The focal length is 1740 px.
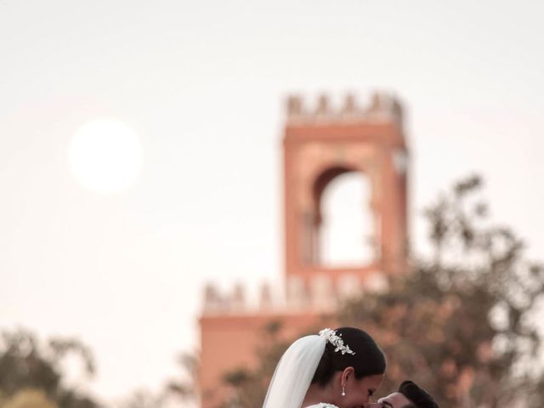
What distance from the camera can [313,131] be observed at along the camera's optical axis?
4288 cm

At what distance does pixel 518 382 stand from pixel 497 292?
131cm

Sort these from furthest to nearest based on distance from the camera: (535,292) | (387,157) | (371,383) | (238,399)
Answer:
(387,157), (238,399), (535,292), (371,383)

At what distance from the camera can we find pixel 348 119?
4262 centimetres

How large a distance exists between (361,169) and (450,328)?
18.2 metres

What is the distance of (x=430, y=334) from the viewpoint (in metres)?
26.1

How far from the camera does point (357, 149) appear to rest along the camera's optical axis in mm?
42750

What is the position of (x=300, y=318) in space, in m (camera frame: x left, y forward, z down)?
(-0.61, 37.59, 2.47)

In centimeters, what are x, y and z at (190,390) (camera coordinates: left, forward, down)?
(183, 3931, 421)

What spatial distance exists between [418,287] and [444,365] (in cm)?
128

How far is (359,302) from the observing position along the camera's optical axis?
26.8 meters

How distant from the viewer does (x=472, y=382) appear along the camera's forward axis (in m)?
25.6

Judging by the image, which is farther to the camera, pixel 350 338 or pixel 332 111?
pixel 332 111

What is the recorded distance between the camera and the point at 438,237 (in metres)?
25.2

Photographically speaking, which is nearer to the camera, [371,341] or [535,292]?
[371,341]

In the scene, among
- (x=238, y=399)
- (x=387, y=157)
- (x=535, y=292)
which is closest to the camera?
(x=535, y=292)

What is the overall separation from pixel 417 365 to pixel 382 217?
16774 millimetres

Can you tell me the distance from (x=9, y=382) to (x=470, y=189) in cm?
1016

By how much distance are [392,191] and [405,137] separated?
229cm

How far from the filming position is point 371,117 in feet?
139

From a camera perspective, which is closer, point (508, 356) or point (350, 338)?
point (350, 338)

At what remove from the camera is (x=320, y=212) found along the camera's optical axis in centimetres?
4500

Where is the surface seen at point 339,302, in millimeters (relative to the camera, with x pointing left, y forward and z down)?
(-1089, 28078, 1582)
